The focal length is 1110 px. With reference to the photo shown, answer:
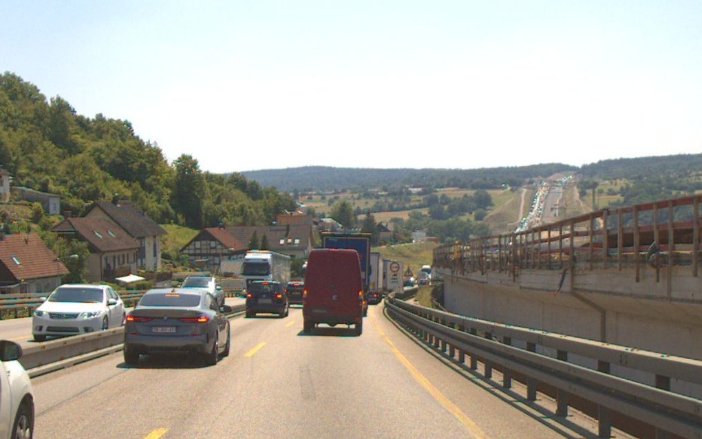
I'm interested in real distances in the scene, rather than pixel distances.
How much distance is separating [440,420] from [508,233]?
1457 inches

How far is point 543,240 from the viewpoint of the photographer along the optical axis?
42679 millimetres

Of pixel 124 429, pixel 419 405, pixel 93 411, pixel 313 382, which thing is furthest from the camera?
pixel 313 382

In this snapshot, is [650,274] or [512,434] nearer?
[512,434]

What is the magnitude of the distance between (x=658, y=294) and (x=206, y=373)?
46.0 feet

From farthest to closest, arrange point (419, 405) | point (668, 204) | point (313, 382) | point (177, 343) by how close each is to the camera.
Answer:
point (668, 204) → point (177, 343) → point (313, 382) → point (419, 405)

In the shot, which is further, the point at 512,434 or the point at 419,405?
the point at 419,405

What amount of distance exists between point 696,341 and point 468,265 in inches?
1466

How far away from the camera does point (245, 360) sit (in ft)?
75.5

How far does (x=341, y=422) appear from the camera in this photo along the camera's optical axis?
41.8ft

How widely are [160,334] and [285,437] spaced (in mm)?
9201

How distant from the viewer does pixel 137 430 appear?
457 inches

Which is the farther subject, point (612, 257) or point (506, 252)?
point (506, 252)

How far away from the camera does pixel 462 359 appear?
24020 mm

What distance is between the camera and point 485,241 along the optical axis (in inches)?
2246

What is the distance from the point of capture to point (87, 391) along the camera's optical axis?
15.8 m

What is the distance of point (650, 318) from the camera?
108ft

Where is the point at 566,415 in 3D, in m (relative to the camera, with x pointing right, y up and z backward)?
(2.71, -2.35, -13.97)

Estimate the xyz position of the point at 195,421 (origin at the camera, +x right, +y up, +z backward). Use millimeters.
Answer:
(-1764, -2185, -12477)

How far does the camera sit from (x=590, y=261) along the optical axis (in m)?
34.6

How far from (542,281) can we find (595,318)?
451 centimetres

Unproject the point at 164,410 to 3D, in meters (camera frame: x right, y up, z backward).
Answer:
(-2.29, -2.23, -13.46)

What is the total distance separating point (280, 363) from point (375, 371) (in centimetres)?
255
